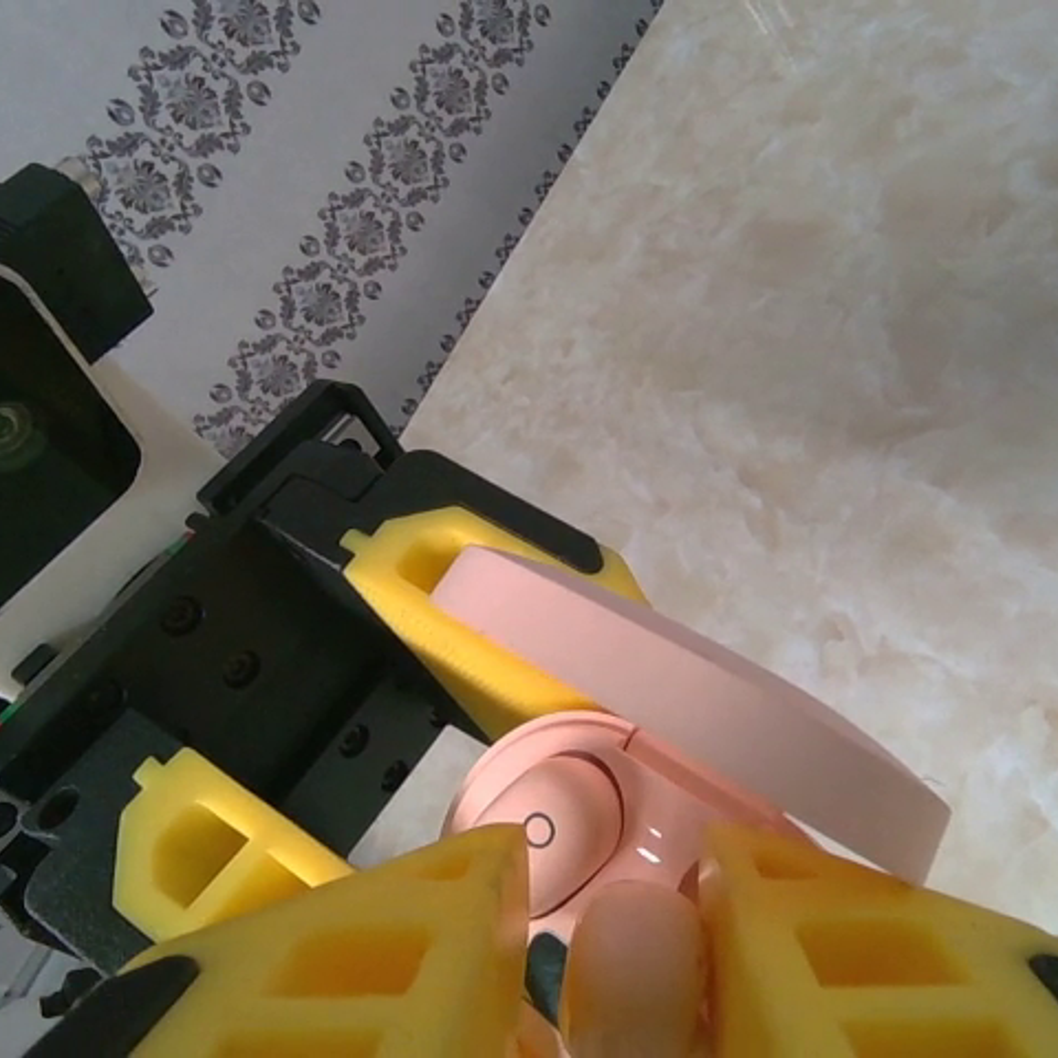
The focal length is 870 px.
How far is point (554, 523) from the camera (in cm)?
13.3
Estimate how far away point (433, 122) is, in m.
0.622
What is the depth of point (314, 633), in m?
0.156
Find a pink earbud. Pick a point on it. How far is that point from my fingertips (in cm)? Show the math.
Where the fingertips would meet: pixel (616, 865), depth ≈ 9.3 cm
Pink earbud: pixel (563, 799), depth ≈ 10.3 cm
Ahead = object depth - fingertip depth = 10.3 - 9.3 = 1.0 cm
Right of the fingertips ≈ -0.6 cm
Down from the fingertips ≈ -0.4 cm
Distance = √(ahead² + right² + down²) = √(1.0² + (-0.6)² + (-0.4)²) = 1.2 cm
